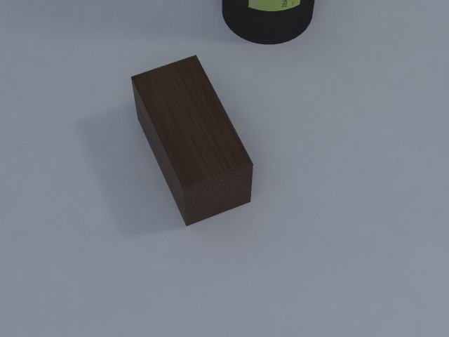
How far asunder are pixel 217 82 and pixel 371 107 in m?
0.121

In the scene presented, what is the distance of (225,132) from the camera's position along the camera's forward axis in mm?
530

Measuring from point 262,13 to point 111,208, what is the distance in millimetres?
189

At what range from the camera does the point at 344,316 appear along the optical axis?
52.2 cm

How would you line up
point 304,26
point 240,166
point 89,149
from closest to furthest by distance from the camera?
point 240,166
point 89,149
point 304,26

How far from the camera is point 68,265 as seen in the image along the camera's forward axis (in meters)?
0.540

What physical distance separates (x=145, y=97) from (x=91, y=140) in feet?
0.234

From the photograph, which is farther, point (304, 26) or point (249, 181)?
point (304, 26)

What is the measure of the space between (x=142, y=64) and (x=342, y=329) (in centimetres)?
26.0

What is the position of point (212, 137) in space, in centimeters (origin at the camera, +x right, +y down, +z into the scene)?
(-0.8, -2.0, 52.8)

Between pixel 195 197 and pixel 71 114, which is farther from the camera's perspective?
pixel 71 114

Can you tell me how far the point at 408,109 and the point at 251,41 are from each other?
0.137 meters

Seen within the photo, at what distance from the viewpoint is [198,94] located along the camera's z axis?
54.6 cm

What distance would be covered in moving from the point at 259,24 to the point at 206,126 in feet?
0.419

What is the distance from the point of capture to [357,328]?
51.9 cm

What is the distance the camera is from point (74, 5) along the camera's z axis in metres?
0.659

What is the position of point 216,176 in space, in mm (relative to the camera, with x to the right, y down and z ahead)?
(-5, 5, 513)

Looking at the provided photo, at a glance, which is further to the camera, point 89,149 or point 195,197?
point 89,149

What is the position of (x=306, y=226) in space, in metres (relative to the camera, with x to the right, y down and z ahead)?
(0.058, 0.041, 0.556)

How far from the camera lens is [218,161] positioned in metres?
0.518

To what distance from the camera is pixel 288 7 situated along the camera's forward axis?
604 millimetres

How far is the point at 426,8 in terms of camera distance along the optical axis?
2.163ft

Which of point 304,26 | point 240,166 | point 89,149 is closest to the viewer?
point 240,166
